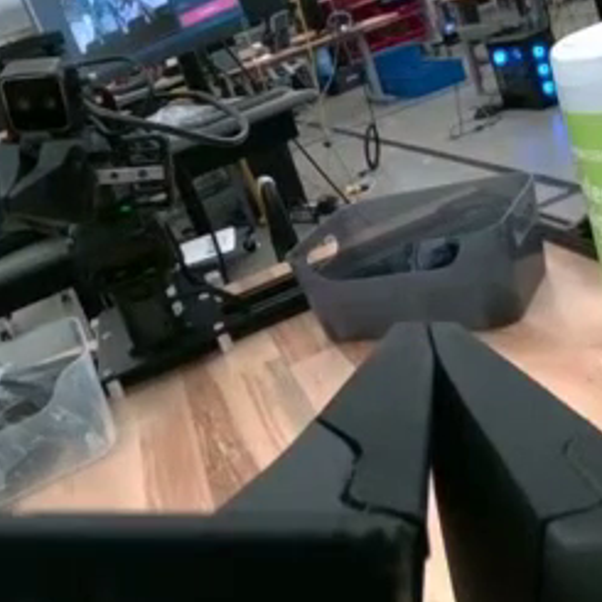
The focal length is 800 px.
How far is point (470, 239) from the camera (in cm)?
61.9
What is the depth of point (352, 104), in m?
5.916
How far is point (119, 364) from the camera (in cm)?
74.8
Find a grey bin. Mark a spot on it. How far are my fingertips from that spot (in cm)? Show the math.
Where the fingertips would meet: pixel (431, 352), depth ≈ 10.9 cm
Grey bin: pixel (426, 254), depth ≈ 65.3 cm
Forward = object depth − fingertip depth = 65.3 − 10.9 = 54.4 cm
Right of the fingertips ≈ 4.8 cm
Down from the fingertips ≈ 1.2 cm
Total distance = √(forward² + right² + down²) = √(54.4² + 4.8² + 1.2²) = 54.6 cm
